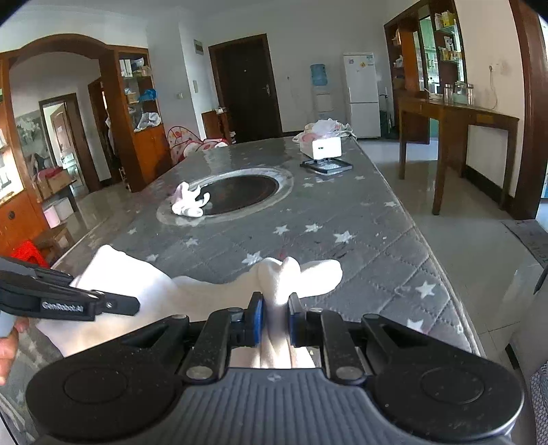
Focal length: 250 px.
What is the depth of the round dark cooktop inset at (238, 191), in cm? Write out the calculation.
Actual size ≈ 15.4 cm
Endpoints: (209, 200), (276, 181)
Size in pixels = √((276 − 209)² + (200 − 181)²) = 70 px
Distance from the camera = focal length × actual size / size in pixels = 250 × 15.4 / 70 = 55.0 cm
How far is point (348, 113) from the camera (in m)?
3.583
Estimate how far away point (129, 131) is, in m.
2.707
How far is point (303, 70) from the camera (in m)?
3.549
